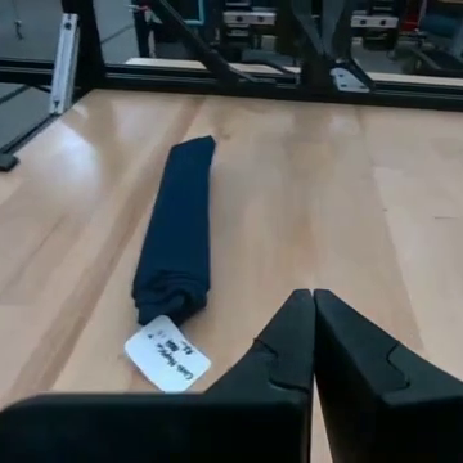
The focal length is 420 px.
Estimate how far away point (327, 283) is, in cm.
32.4
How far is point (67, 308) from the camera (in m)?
0.289
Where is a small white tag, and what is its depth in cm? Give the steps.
Location: (167, 359)
Opposite edges: (145, 376), (184, 338)
Apparent span = sqrt((184 - 145)^2 + (376 - 338)^2) = 54 px
Real span ≈ 3.3 cm
Depth = focal length * real span / apparent span = 420 * 3.3 / 54 = 25.7 cm
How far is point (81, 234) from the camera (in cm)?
35.4
